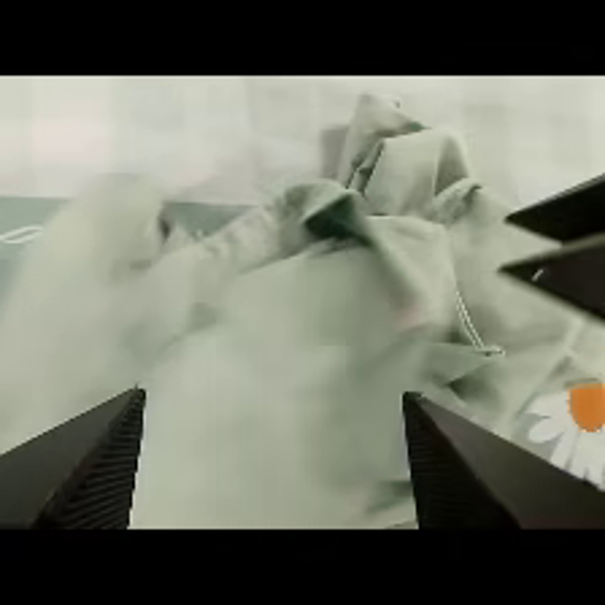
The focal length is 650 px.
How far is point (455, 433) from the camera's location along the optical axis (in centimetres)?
10.3

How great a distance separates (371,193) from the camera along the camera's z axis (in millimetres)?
389

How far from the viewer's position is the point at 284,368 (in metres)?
0.356

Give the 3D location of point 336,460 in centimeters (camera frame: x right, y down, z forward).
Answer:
(3.0, 8.2, 36.0)

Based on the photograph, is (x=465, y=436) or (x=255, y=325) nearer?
(x=465, y=436)

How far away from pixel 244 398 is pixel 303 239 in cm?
9.7

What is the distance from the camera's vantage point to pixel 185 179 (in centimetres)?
34.5

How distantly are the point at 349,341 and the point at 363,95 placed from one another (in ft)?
0.498

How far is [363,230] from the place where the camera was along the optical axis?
1.234 ft

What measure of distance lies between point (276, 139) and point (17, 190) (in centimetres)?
14.3

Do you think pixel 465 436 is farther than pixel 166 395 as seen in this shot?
No

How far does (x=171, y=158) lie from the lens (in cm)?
34.3

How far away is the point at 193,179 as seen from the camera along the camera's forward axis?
1.138ft

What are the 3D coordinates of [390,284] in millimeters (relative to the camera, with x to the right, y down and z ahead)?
(64, -17, 382)

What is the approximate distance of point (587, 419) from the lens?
0.443 metres

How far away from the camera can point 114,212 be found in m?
0.328

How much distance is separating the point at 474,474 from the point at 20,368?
0.845 ft

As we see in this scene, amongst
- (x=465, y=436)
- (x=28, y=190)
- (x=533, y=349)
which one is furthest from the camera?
(x=533, y=349)

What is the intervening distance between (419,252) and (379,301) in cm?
4.0

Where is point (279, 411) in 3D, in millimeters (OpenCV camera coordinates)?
(-1, 54, 351)

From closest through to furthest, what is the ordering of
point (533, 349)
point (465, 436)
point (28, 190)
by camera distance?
point (465, 436) → point (28, 190) → point (533, 349)

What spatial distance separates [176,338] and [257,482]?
0.087 m
